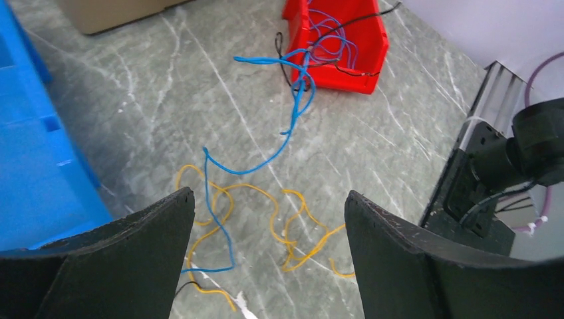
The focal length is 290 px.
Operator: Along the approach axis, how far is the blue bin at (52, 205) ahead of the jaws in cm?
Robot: about 5.0 cm
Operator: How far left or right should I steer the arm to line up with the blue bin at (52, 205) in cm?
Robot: left by 20.4 cm
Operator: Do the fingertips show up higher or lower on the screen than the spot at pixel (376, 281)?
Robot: higher
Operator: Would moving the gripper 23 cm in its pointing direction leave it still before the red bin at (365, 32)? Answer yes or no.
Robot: yes
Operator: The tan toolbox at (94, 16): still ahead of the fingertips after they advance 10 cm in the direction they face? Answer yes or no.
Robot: yes
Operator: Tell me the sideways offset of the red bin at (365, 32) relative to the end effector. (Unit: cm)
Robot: right by 12.4 cm
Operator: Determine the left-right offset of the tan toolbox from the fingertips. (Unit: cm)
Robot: left by 20.7 cm
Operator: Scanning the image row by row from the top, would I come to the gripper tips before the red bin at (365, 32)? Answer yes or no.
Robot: no
